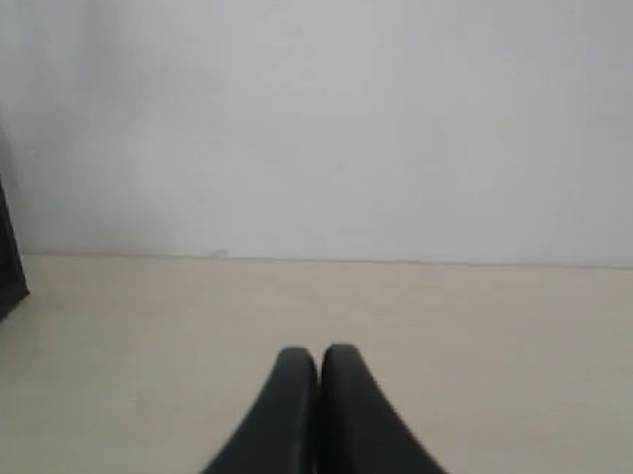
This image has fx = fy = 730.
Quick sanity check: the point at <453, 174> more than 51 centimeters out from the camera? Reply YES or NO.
YES
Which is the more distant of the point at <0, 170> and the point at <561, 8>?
the point at <0, 170>
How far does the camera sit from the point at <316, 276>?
around 72.3 centimeters
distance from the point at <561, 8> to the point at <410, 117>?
around 15.7 centimeters
